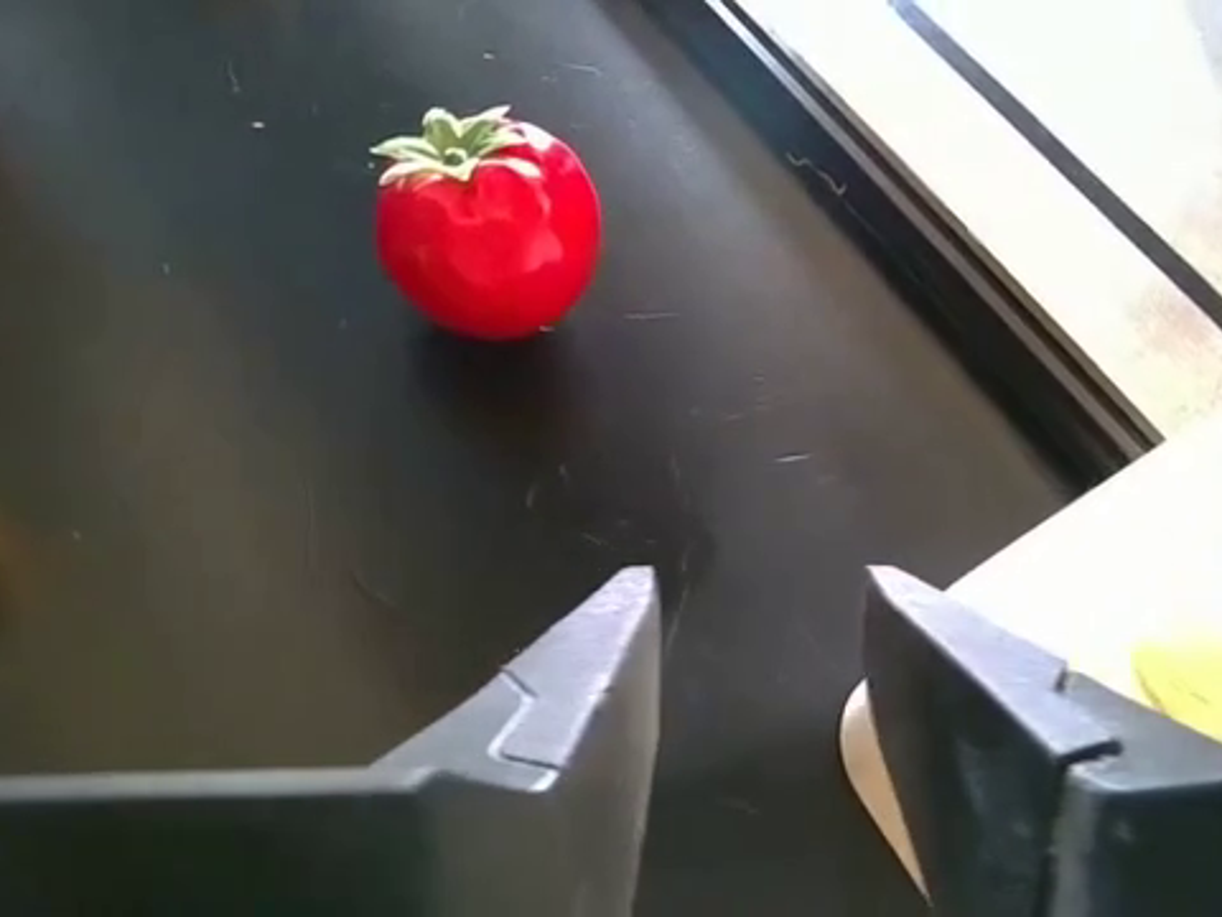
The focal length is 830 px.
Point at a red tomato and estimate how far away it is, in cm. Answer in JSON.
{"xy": [487, 222], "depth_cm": 23.6}
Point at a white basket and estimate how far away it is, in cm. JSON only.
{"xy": [1192, 612], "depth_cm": 26.1}
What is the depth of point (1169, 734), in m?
0.064
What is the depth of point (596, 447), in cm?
27.5
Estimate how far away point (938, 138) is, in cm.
171.7
